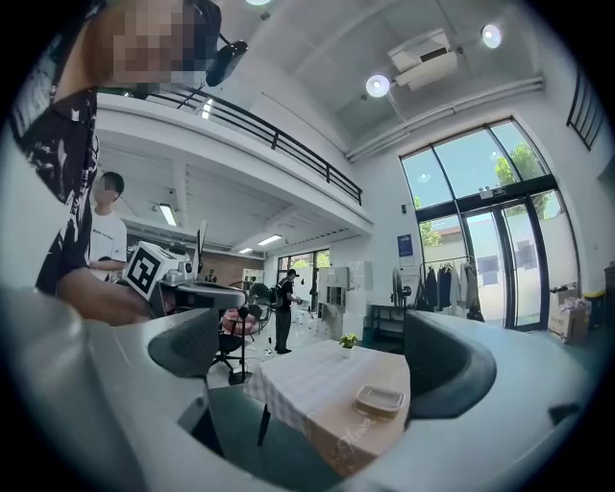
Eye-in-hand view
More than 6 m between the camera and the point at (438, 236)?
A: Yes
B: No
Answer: B
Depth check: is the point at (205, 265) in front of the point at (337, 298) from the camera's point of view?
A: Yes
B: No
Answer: B
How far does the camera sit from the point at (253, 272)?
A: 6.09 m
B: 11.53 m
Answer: A
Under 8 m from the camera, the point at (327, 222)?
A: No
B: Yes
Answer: B
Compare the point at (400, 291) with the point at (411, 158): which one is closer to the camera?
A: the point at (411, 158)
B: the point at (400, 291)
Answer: B
